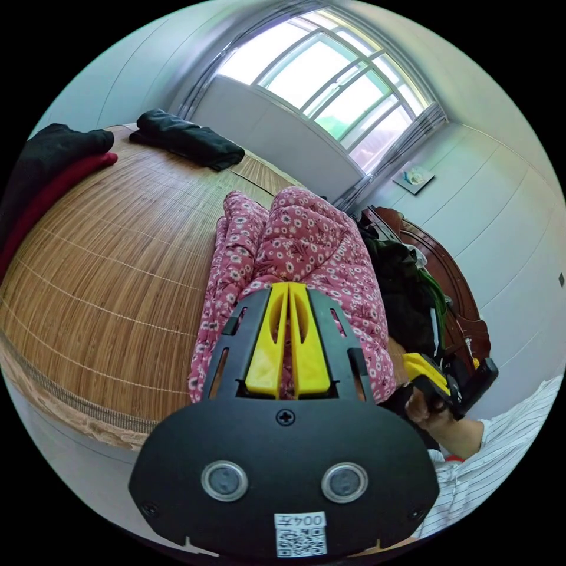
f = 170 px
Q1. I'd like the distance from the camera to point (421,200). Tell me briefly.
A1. Roughly 59.0 in from the viewpoint.

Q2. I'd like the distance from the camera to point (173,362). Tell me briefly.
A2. Roughly 6.0 in from the viewpoint.

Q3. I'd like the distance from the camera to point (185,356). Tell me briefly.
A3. Roughly 6.5 in from the viewpoint.

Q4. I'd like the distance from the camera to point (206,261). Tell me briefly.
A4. Roughly 10.4 in from the viewpoint.

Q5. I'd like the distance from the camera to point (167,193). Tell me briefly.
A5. Roughly 11.5 in from the viewpoint.

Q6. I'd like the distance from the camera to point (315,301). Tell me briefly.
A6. Roughly 4.1 in from the viewpoint.

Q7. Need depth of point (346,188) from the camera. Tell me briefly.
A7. Close to 84.4 in.

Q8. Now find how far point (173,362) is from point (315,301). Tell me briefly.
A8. Somewhere around 6.7 in.

